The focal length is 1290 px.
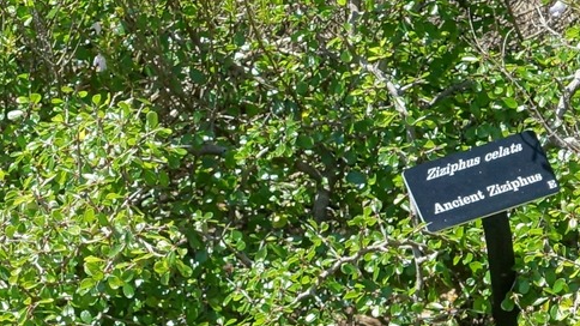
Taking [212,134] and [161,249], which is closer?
[161,249]

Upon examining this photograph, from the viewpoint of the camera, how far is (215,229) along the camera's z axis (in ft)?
11.9

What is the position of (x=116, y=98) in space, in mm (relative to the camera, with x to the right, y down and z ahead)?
(-546, -202, 4057)

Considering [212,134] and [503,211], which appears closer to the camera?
[503,211]

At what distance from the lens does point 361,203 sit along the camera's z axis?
3825 mm

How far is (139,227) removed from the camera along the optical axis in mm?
3107

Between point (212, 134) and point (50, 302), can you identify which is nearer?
point (50, 302)

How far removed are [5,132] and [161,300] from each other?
2.35ft

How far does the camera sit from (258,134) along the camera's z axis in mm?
3602

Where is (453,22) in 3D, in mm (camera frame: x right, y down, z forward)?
(493, -424, 3902)

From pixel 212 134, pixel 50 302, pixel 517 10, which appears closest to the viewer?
pixel 50 302

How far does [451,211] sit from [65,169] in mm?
974

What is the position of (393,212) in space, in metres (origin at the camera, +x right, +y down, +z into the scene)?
(0.29, 0.14, 3.60)

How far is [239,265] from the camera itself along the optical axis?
3.59 metres

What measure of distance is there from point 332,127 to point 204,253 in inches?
22.9

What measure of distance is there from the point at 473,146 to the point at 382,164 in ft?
0.86

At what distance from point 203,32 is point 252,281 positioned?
97cm

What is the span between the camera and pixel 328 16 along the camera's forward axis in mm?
3760

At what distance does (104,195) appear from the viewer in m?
3.24

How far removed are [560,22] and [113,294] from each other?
1.99 metres

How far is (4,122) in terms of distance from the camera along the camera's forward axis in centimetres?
382

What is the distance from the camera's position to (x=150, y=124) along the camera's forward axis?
10.8 feet

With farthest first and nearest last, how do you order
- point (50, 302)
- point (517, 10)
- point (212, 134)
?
1. point (517, 10)
2. point (212, 134)
3. point (50, 302)
